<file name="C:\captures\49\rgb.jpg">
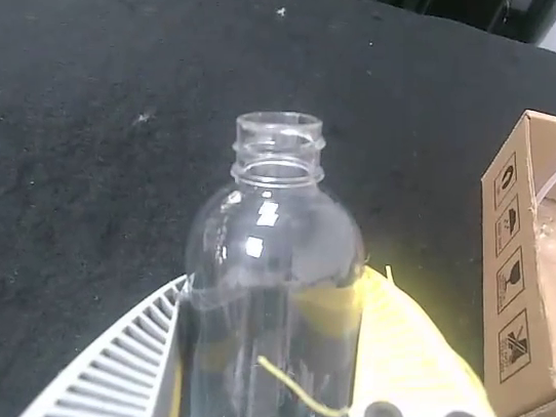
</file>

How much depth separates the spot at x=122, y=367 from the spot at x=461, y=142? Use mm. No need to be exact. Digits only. 217
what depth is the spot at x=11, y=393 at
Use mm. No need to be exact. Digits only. 179
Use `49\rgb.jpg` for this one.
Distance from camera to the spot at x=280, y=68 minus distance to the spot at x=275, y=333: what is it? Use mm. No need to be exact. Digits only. 230
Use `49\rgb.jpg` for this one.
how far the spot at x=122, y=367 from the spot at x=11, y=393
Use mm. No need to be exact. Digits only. 122
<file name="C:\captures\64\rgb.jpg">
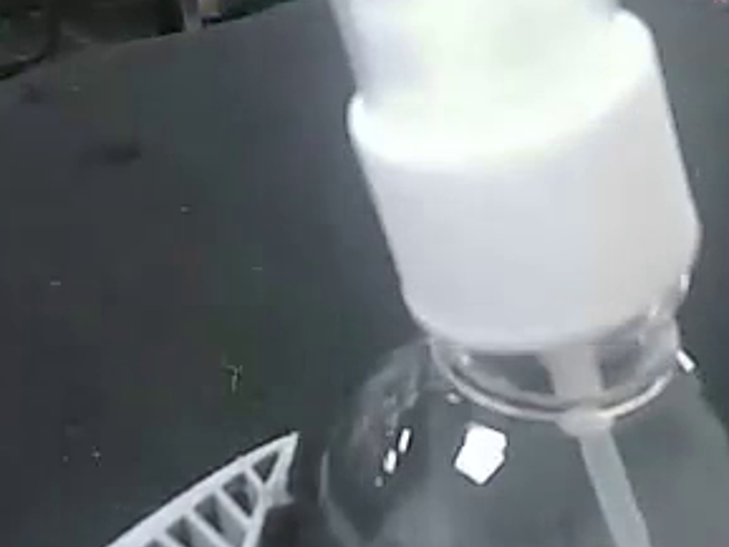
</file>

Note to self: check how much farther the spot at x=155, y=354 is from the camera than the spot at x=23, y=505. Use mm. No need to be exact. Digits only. 36
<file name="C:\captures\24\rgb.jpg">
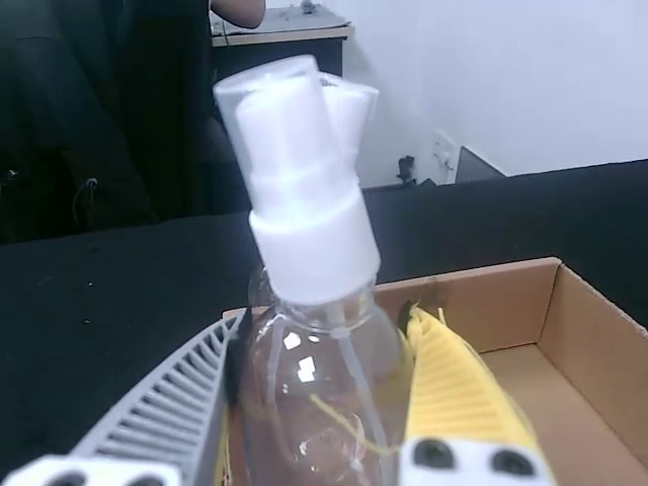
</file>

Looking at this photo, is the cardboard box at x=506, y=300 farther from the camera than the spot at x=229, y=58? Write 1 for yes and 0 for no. 0
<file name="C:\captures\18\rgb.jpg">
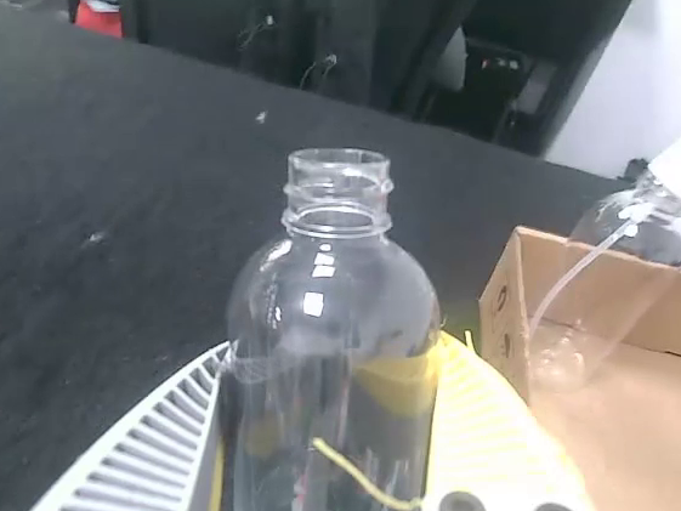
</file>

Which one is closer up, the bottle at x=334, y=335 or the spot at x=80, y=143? bottle at x=334, y=335
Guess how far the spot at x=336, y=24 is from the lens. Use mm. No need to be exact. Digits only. 542
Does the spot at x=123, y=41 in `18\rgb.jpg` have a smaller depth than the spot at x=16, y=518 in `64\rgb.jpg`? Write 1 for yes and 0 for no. 0
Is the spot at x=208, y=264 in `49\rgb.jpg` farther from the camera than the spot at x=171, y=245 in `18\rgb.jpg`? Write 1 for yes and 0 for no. 0
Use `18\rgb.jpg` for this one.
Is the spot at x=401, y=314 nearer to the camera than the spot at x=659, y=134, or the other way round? spot at x=401, y=314
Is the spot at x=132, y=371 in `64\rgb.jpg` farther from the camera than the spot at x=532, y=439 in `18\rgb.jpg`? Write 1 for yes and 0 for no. 1
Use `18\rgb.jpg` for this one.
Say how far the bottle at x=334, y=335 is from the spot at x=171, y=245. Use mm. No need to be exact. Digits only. 207
